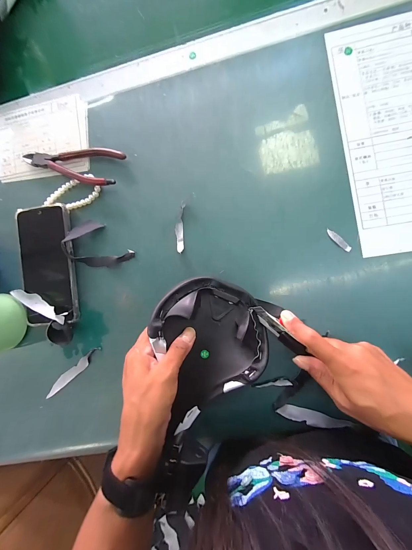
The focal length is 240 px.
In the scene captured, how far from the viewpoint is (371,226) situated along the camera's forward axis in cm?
29.8

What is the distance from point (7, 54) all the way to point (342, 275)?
650 mm

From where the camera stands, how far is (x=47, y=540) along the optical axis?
1.307 ft

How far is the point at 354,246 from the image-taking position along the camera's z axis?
299mm

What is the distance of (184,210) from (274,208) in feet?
0.399

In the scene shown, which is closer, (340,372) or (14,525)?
(340,372)

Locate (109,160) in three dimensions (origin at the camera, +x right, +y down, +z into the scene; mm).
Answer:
(-142, -168, 350)

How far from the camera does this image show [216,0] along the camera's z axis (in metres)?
0.346

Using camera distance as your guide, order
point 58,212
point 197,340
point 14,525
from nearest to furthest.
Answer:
1. point 197,340
2. point 58,212
3. point 14,525

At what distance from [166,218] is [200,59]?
0.230 metres

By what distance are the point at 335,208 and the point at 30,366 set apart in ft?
1.605

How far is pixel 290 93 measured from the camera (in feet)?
1.035

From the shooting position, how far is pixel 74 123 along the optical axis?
359 mm

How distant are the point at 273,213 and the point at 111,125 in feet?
0.877

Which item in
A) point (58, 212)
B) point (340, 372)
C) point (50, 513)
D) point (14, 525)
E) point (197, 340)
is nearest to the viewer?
point (340, 372)

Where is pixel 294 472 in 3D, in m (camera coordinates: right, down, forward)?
(0.071, 0.158, 0.191)

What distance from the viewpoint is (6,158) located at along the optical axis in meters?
0.374

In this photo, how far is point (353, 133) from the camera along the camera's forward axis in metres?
0.304

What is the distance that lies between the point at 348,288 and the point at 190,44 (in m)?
0.400

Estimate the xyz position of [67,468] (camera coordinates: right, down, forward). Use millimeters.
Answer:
(-285, 397, 490)

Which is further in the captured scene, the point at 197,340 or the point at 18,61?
the point at 18,61

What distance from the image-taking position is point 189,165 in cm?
33.2

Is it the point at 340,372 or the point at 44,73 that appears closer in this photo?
the point at 340,372
